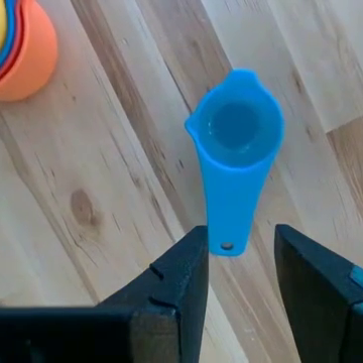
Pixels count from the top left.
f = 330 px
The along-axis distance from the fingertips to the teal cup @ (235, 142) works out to 137 millimeters.
